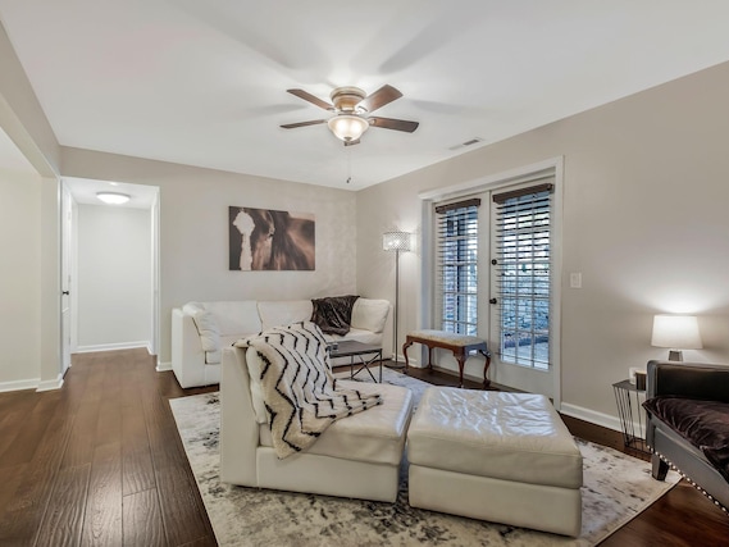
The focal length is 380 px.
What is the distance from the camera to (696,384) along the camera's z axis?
2115 mm

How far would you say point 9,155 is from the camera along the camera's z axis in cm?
324

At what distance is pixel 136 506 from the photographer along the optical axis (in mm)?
1892

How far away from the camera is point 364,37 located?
2123mm

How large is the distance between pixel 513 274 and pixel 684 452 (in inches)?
82.8

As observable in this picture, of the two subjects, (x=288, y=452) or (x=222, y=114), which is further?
(x=222, y=114)

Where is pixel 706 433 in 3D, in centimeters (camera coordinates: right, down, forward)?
(154, 72, 174)

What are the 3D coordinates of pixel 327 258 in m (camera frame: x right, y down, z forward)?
(-0.55, -0.23, 5.62)

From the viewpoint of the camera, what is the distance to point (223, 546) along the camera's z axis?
1.61 metres

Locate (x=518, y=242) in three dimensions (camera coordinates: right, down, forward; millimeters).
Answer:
(1510, -304, 3762)

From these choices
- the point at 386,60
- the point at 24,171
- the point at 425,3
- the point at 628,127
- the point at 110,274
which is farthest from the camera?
the point at 110,274

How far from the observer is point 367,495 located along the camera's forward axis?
1.92 metres

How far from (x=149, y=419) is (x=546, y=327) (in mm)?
3527

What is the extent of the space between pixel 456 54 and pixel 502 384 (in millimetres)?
3100

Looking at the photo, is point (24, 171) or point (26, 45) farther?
point (24, 171)

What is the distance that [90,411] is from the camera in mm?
3153

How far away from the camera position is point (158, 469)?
2.26 m

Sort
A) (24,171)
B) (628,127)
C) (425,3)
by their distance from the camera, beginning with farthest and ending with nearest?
(24,171)
(628,127)
(425,3)

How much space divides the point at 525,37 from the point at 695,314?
2.06 m

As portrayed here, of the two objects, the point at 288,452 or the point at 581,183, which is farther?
the point at 581,183

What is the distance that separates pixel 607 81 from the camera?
2.60m

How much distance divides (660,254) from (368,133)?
250 centimetres

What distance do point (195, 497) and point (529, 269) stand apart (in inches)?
127
